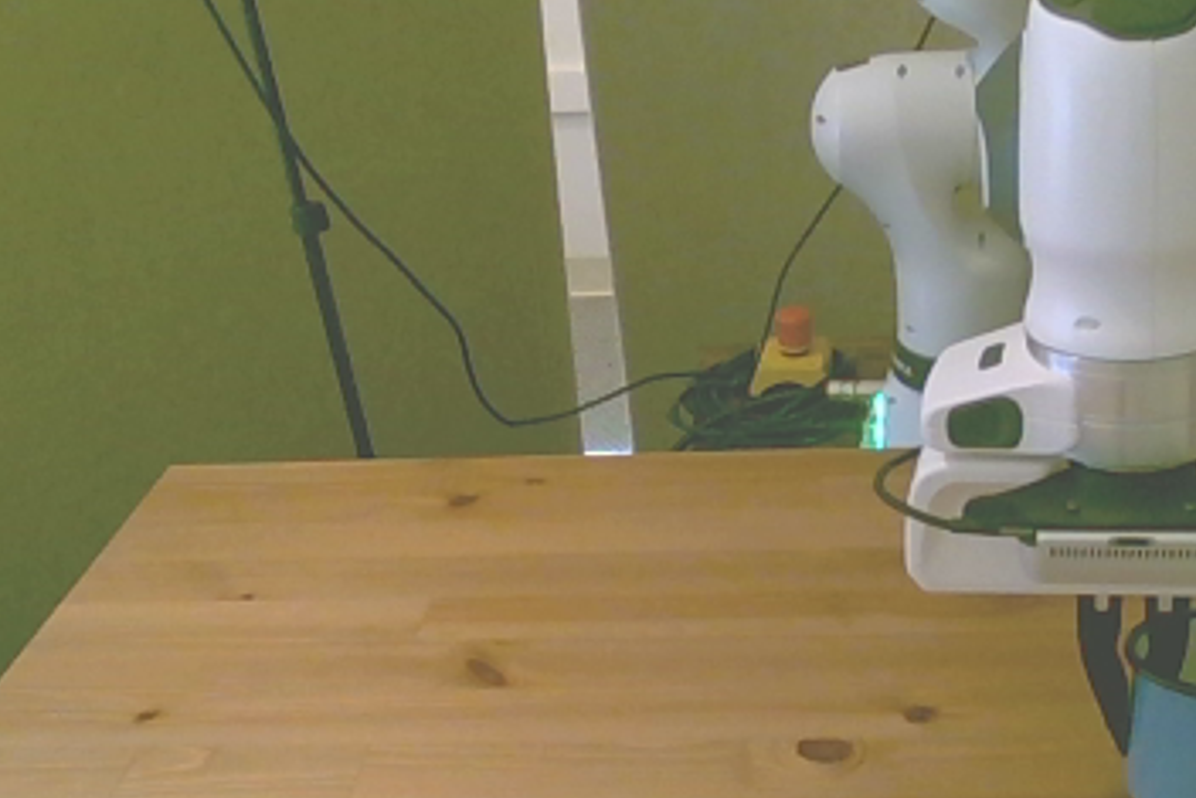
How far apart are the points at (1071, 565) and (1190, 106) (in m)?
0.20
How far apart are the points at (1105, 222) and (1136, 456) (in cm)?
9.5
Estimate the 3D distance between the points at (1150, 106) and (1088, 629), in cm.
24.4
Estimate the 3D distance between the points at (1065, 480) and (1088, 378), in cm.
6.3
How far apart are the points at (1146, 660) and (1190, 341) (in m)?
0.17
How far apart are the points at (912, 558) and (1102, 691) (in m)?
0.11
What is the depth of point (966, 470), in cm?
56.1
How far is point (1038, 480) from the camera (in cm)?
56.2
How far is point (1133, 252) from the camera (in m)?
0.48
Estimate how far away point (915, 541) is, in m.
0.59
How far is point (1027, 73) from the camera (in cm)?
48.4
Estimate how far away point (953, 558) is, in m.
0.60
